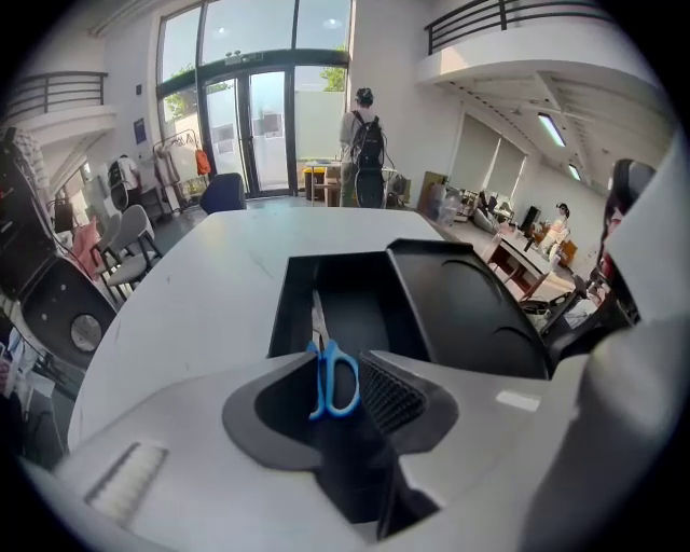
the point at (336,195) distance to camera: 91.2 in
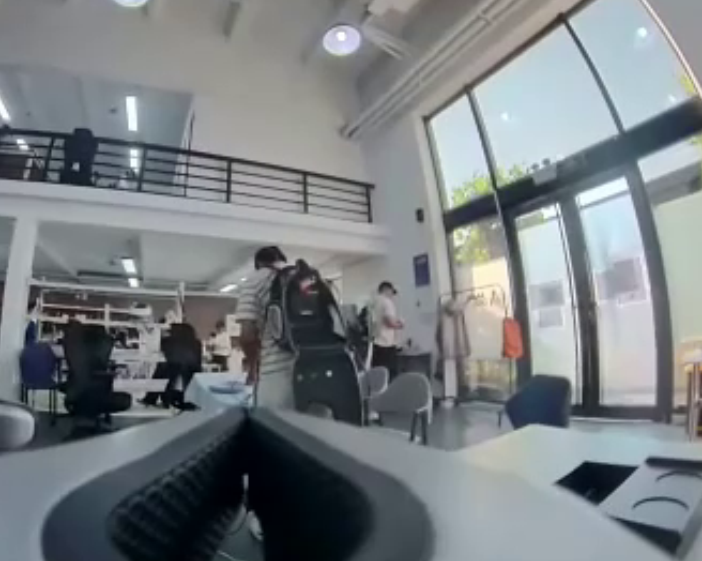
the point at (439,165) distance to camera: 198.5 in
